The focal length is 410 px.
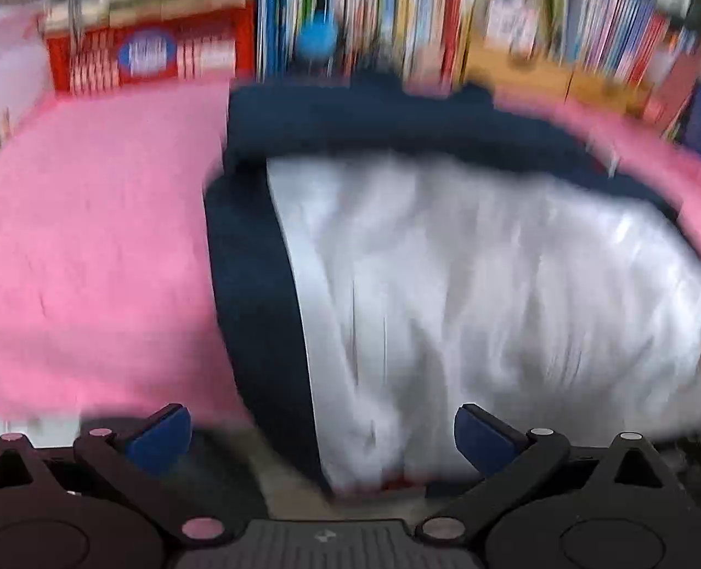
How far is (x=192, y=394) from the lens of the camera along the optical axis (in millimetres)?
229

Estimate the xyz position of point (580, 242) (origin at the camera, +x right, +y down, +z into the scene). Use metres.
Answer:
(0.170, -0.033, 0.267)

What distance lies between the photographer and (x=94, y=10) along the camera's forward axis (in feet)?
1.42

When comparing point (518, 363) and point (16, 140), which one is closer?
point (518, 363)

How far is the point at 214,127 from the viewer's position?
0.40 meters

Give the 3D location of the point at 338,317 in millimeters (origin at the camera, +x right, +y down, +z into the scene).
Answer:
(-6, 17, 215)

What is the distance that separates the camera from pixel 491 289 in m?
0.23

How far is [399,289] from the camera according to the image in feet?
0.73

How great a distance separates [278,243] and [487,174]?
19.3 cm

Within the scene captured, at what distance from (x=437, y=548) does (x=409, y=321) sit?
0.17 meters

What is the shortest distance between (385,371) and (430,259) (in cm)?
7.0

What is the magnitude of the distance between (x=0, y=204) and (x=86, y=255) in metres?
0.17

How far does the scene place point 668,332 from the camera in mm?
235

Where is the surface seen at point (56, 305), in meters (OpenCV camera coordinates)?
(-0.179, 0.010, 0.204)

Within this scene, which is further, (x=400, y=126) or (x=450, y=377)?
(x=400, y=126)

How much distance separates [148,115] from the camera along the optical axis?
0.43 meters

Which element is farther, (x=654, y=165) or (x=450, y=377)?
(x=654, y=165)

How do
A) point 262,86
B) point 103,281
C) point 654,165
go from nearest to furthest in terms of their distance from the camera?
1. point 103,281
2. point 262,86
3. point 654,165

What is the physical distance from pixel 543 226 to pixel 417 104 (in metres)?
0.20

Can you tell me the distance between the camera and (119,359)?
0.21 meters

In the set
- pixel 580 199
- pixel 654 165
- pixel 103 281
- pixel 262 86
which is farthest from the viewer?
pixel 654 165

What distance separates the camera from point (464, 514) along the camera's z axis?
0.06 meters

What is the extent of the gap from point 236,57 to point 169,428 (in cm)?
62.3
